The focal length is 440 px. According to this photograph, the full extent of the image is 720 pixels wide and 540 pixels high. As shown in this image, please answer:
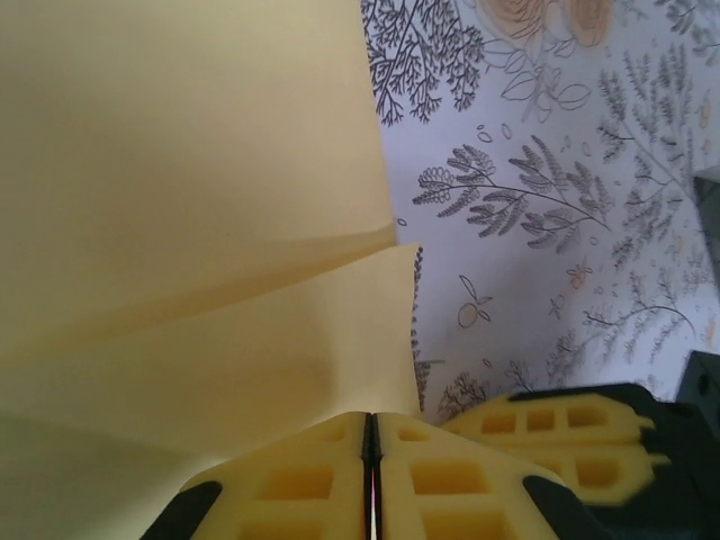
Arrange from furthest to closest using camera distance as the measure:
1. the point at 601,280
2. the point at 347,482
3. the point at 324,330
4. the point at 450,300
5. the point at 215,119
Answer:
the point at 601,280, the point at 450,300, the point at 324,330, the point at 215,119, the point at 347,482

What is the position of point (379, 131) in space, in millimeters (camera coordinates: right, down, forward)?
(4, -34, 108)

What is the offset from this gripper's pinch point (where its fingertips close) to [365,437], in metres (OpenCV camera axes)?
(-0.002, -0.005, -0.017)

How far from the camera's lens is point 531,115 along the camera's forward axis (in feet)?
0.46

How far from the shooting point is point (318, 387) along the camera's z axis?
10.9cm

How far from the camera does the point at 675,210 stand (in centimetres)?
21.9

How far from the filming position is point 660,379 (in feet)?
0.79

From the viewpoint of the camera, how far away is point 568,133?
155 millimetres

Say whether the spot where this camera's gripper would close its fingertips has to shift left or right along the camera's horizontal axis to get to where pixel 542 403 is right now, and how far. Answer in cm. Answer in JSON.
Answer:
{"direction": "right", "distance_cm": 5.1}

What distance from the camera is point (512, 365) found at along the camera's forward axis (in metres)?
0.16

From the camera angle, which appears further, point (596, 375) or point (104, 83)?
point (596, 375)

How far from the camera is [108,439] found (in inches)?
3.25

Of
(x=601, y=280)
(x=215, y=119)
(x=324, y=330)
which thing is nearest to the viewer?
(x=215, y=119)

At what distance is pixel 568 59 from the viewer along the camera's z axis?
14.8 centimetres

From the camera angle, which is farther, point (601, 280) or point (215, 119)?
point (601, 280)

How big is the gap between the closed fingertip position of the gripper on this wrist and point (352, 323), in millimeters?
28

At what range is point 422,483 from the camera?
0.07m

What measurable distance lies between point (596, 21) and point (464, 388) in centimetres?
13.7

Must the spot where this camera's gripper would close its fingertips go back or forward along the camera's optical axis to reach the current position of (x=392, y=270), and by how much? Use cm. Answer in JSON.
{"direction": "forward", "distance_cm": 2.3}

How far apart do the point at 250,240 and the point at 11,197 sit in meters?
0.04

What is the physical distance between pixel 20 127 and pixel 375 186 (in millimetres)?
70

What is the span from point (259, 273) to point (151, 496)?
1.99 inches

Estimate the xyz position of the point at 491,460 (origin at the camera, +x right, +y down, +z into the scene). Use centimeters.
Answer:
(2.0, 3.0, 6.8)

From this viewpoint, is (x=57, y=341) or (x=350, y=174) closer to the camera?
(x=57, y=341)

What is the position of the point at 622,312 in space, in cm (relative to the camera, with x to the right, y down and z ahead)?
(11.9, 1.9, 20.1)

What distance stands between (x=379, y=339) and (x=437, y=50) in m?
0.08
